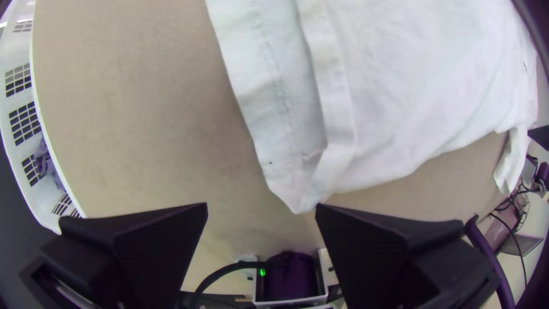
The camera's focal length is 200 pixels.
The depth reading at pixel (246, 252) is 0.188 m.
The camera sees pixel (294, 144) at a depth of 0.127 m.
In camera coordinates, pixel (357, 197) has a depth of 0.150 m.
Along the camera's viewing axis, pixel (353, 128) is 0.113 m out.
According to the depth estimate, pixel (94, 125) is 0.127 m from the camera.
